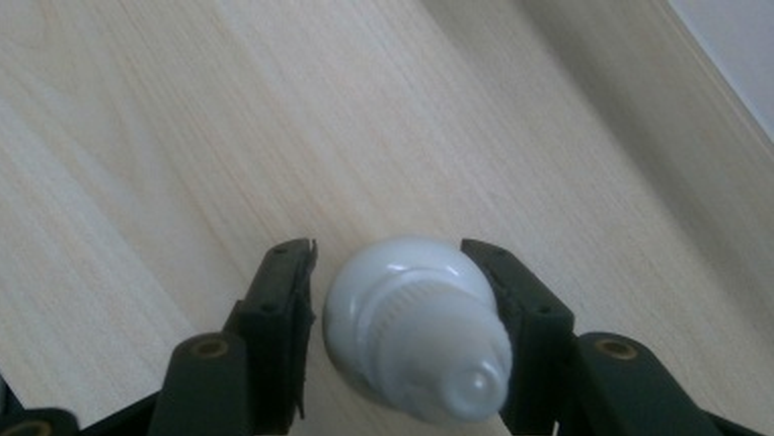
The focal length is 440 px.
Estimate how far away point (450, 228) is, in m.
0.125
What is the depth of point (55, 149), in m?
0.124
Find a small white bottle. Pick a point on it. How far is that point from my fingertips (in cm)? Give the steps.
Where the fingertips would meet: pixel (378, 268), depth ≈ 11.2 cm
Small white bottle: pixel (414, 329), depth ≈ 6.8 cm
Ahead = object depth - fingertip depth = 6.8 - 11.2 = -4.4 cm
Right of the fingertips ≈ 0.2 cm
Down from the fingertips ≈ 0.7 cm
Total distance = sqrt(ahead^2 + right^2 + down^2) = sqrt((-4.4)^2 + 0.2^2 + 0.7^2) = 4.5 cm
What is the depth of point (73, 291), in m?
0.124
